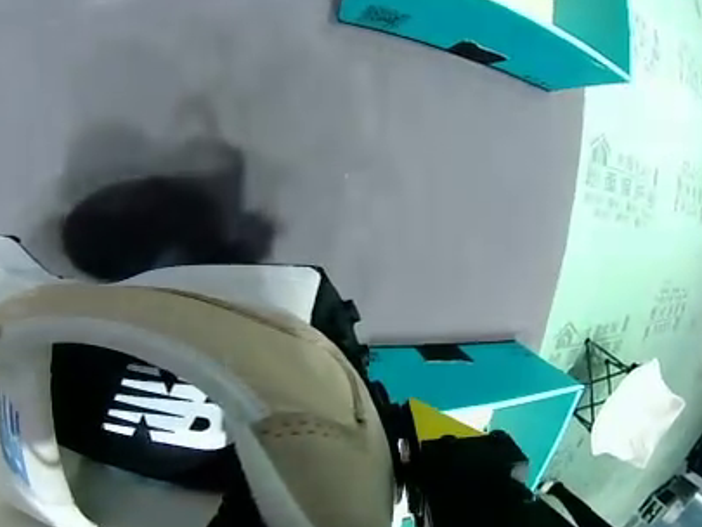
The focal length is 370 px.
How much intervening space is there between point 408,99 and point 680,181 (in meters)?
2.675

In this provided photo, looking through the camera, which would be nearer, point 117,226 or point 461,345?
point 117,226

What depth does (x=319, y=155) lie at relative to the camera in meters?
0.360

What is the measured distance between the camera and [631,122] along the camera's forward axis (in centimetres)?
148.4

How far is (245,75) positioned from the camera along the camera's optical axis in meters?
0.318

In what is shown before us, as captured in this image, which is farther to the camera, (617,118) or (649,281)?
(649,281)

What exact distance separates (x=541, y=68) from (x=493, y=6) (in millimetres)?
150

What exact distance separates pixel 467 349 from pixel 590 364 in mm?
1896

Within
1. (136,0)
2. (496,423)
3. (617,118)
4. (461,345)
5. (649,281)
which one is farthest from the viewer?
(649,281)

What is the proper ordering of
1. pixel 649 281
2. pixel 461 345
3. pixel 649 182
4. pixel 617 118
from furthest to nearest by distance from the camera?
pixel 649 281
pixel 649 182
pixel 617 118
pixel 461 345

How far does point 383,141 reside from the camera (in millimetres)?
374

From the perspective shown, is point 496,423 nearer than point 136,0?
No

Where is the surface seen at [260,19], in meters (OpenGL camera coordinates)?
(-0.095, 0.245, -0.305)

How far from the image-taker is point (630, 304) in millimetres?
1833

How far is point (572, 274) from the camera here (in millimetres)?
1580

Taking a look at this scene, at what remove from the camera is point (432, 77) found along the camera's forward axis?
14.48 inches

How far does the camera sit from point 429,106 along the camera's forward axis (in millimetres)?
376

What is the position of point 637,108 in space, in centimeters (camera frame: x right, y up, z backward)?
(159.7, 89.8, -147.7)

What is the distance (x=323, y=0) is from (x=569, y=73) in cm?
28.3

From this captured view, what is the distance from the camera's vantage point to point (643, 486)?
3.275m

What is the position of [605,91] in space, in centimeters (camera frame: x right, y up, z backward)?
(126.6, 88.7, -137.9)

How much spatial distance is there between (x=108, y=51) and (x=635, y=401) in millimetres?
2332

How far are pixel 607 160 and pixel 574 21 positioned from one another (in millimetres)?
1527
